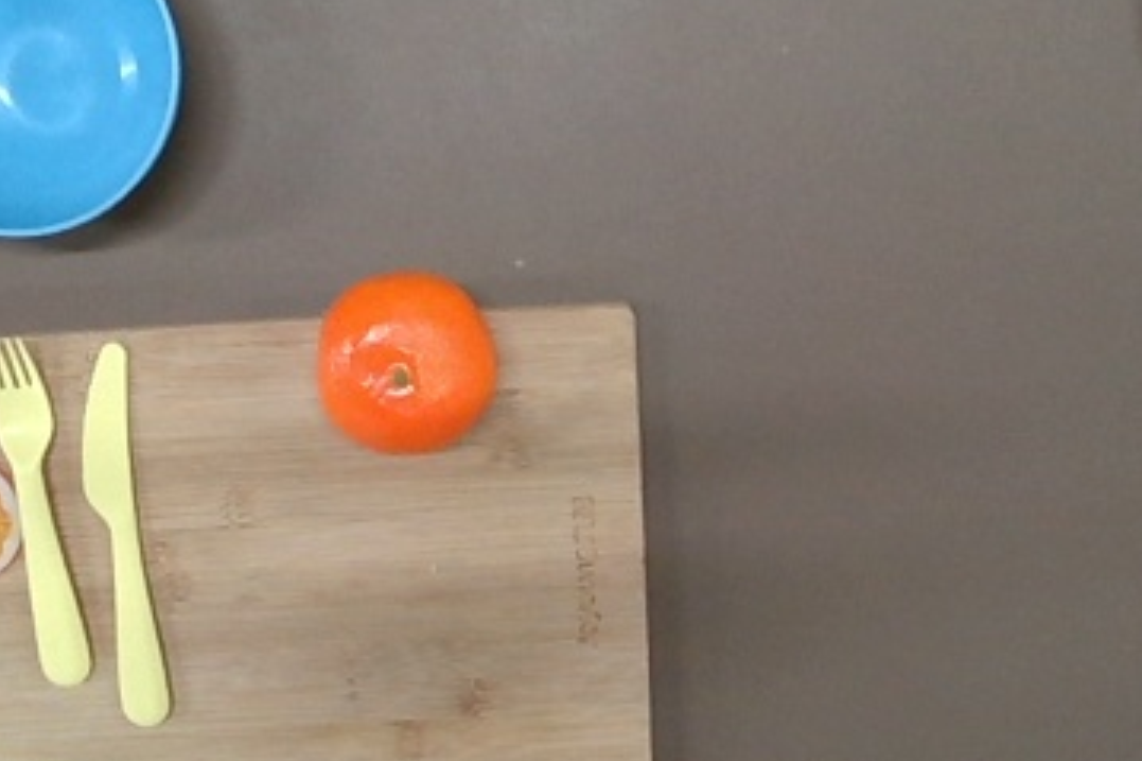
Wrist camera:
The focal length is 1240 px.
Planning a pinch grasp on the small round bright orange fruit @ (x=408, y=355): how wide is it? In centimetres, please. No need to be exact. The small round bright orange fruit @ (x=408, y=355): about 7 centimetres.
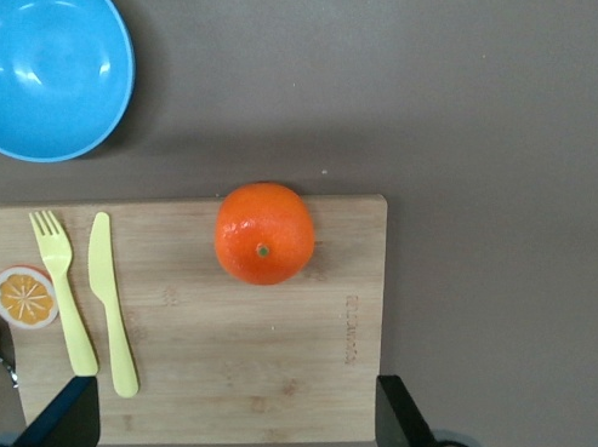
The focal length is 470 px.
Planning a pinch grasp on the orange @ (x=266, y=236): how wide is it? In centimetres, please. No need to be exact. The orange @ (x=266, y=236): about 7 centimetres.
